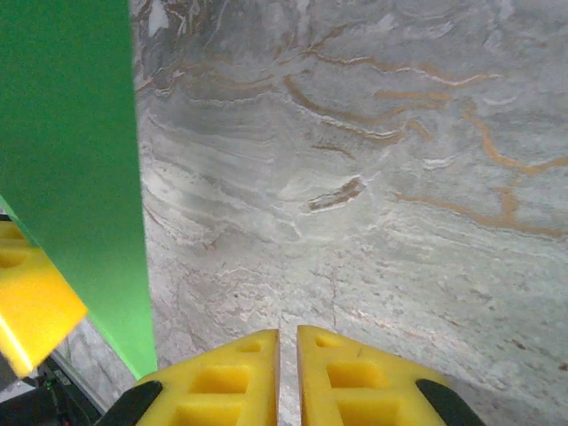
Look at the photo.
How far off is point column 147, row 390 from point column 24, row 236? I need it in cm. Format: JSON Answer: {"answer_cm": 8.9}
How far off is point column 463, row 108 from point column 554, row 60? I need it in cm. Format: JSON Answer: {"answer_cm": 2.1}
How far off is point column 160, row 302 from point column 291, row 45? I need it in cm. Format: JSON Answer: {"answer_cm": 17.3}
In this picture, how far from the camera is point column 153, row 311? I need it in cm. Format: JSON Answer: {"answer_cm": 23.0}
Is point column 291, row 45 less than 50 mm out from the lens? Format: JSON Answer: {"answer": false}
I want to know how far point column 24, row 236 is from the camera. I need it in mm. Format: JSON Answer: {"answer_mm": 117}
